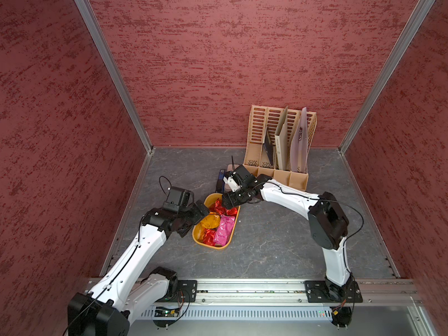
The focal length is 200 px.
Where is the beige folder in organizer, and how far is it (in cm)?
(280, 135), 86.6 cm
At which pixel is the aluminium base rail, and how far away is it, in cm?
(228, 293), 76.8 cm
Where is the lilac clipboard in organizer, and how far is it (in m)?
(299, 147), 1.192 m
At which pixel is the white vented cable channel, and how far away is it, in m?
(176, 314), 0.722 m
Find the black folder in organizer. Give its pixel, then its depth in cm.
(269, 147), 103.9 cm
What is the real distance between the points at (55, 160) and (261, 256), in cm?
79.9
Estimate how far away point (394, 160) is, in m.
0.872
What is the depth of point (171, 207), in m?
0.608
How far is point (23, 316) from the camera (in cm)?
53.7
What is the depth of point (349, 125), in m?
1.155
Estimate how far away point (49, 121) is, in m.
0.601
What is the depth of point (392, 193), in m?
0.879
